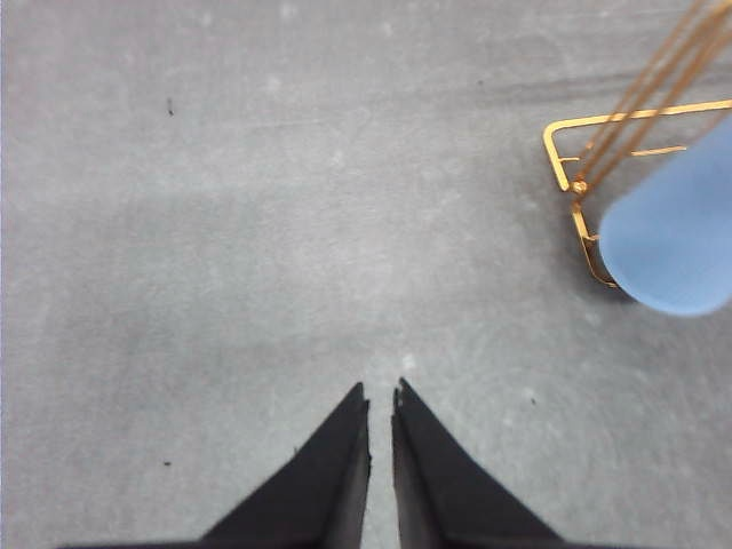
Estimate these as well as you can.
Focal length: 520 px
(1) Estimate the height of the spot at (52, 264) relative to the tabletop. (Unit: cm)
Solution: ~0.0 cm
